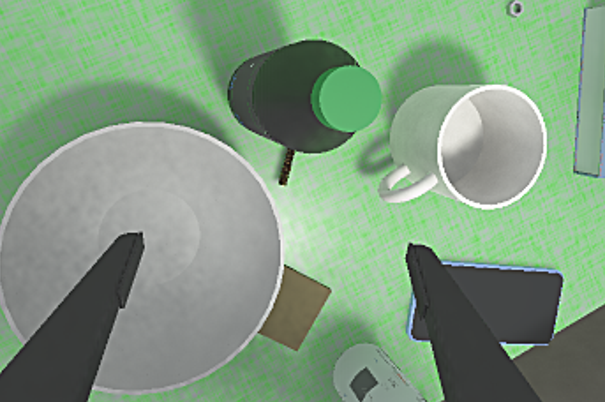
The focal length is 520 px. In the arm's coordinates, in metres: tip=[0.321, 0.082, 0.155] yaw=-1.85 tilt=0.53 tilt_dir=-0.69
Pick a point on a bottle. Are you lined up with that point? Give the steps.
Bottle: at (293, 96)
Going straight down, the gripper lands at: (202, 147)
Offset right in the image ≈ 0.034 m
Offset up in the image ≈ 0.040 m
Image right, in the arm's axes = (cos(yaw), sin(yaw)) = (cos(-1.85), sin(-1.85)) = (-0.276, -0.961)
Image up, in the arm's axes = (-sin(yaw), cos(yaw)) = (0.961, -0.276)
Move = offset right × image right + offset up × image up = 0.034 × (-0.276, -0.961) + 0.040 × (0.961, -0.276) = (0.029, -0.044) m
New position = tip + move = (0.321, 0.082) + (0.029, -0.044) = (0.350, 0.038) m
Length of the move = √(0.029² + (-0.044)²) = 0.053 m
Lined up (within 0.02 m)? 0.053 ≥ 0.02, so no
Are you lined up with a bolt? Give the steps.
Bolt: at (286, 168)
Going straight down, the gripper lands at: (202, 147)
Offset right in the image ≈ 0.070 m
Offset up in the image ≈ -0.018 m
Image right, in the arm's axes = (cos(yaw), sin(yaw)) = (cos(-1.85), sin(-1.85)) = (-0.276, -0.961)
Image up, in the arm's axes = (-sin(yaw), cos(yaw)) = (0.961, -0.276)
Move = offset right × image right + offset up × image up = 0.070 × (-0.276, -0.961) + (-0.018) × (0.961, -0.276) = (-0.037, -0.062) m
New position = tip + move = (0.321, 0.082) + (-0.037, -0.062) = (0.284, 0.020) m
Length of the move = √((-0.037)² + (-0.062)²) = 0.072 m
Lined up (within 0.02 m)? 0.072 ≥ 0.02, so no
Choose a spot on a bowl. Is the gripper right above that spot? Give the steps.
Bowl: at (186, 260)
Going straight down, the gripper lands at: (202, 147)
Offset right in the image ≈ -0.008 m
Offset up in the image ≈ -0.093 m
Image right, in the arm's axes = (cos(yaw), sin(yaw)) = (cos(-1.85), sin(-1.85)) = (-0.276, -0.961)
Image up, in the arm's axes = (-sin(yaw), cos(yaw)) = (0.961, -0.276)
Move = offset right × image right + offset up × image up = -0.008 × (-0.276, -0.961) + (-0.093) × (0.961, -0.276) = (-0.087, 0.033) m
New position = tip + move = (0.321, 0.082) + (-0.087, 0.033) = (0.234, 0.115) m
Length of the move = √((-0.087)² + 0.033²) = 0.093 m
Lined up (within 0.02 m)? 0.093 ≥ 0.02, so no
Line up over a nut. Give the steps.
Nut: at (519, 7)
Going straight down, the gripper lands at: (202, 147)
Offset right in the image ≈ 0.275 m
Offset up in the image ≈ 0.125 m
Image right, in the arm's axes = (cos(yaw), sin(yaw)) = (cos(-1.85), sin(-1.85)) = (-0.276, -0.961)
Image up, in the arm's axes = (-sin(yaw), cos(yaw)) = (0.961, -0.276)
Move = offset right × image right + offset up × image up = 0.275 × (-0.276, -0.961) + 0.125 × (0.961, -0.276) = (0.044, -0.299) m
New position = tip + move = (0.321, 0.082) + (0.044, -0.299) = (0.365, -0.217) m
Length of the move = √(0.044² + (-0.299)²) = 0.302 m
Lined up already (within 0.02 m)? 0.302 ≥ 0.02, so no
